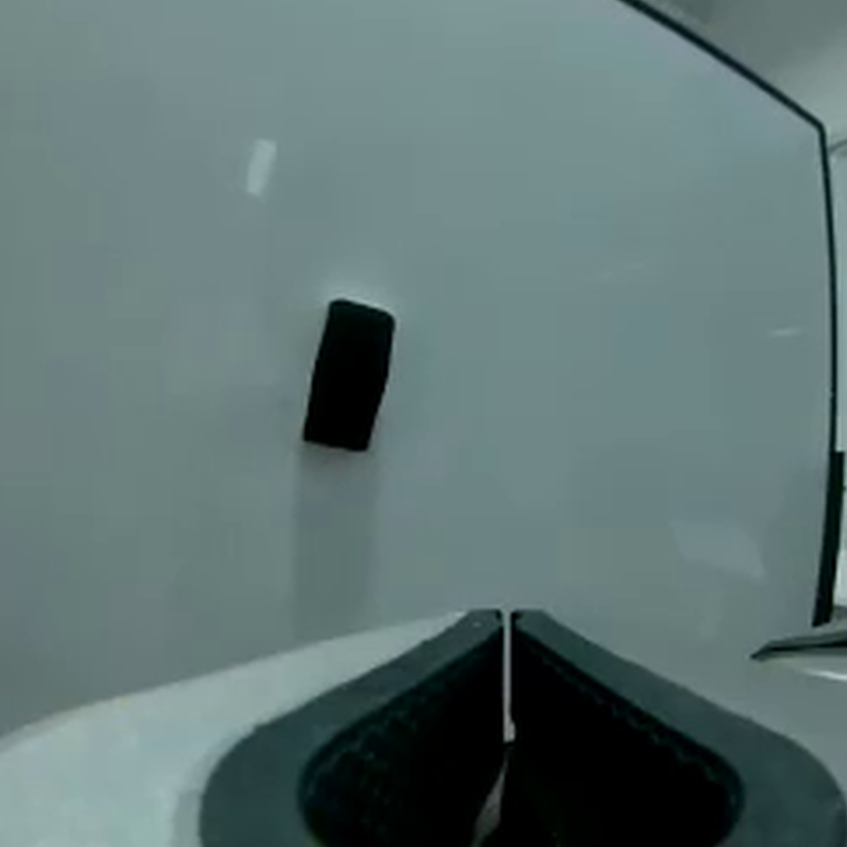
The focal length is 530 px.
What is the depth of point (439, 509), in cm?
42.7
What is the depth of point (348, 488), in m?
0.394
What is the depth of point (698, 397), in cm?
57.6
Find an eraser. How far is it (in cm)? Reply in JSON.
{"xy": [344, 376], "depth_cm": 38.7}
